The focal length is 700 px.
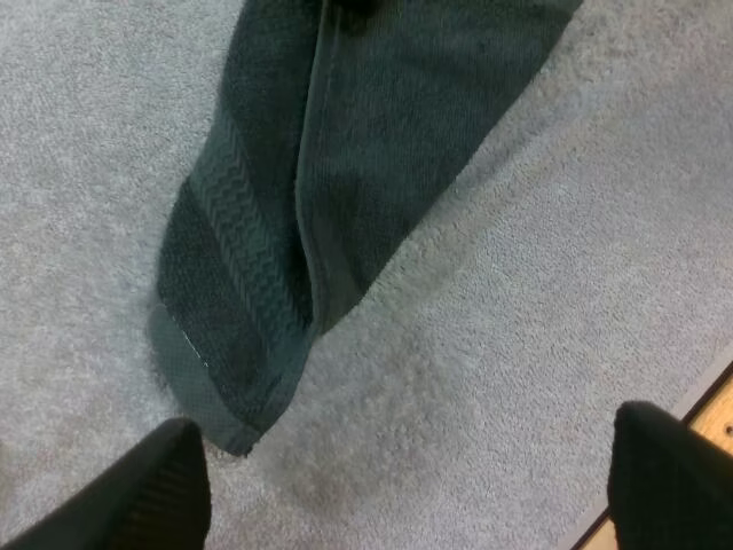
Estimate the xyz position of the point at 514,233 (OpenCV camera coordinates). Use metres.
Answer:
(0.067, -0.027, 0.348)

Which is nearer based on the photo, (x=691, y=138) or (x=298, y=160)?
(x=298, y=160)

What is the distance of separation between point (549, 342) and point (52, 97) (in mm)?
260

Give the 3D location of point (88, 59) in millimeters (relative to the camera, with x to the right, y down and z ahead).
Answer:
(-140, -109, 336)

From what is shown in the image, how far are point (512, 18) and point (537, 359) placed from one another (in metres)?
0.18

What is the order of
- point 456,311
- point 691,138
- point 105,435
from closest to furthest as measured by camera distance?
point 105,435, point 456,311, point 691,138

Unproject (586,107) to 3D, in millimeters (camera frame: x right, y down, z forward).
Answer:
(110, -96, 374)

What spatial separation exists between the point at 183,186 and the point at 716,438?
0.27 metres

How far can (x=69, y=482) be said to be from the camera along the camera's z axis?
0.28 meters

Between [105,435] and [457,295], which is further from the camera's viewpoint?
[457,295]

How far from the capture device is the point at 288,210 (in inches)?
12.39

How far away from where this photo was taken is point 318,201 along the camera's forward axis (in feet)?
1.05

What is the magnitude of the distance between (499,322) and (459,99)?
0.12 m

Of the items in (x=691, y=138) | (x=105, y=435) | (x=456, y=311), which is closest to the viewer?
(x=105, y=435)

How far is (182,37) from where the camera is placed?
13.68 inches

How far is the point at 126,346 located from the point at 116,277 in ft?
0.10

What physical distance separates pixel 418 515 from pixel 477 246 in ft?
0.42

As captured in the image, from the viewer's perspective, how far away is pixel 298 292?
0.31 meters

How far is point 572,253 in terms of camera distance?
349mm

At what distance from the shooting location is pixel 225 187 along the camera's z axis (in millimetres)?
312

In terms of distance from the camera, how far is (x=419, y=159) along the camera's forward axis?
0.34m

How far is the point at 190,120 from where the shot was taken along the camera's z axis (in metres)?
0.34

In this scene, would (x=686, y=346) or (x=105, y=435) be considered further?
(x=686, y=346)
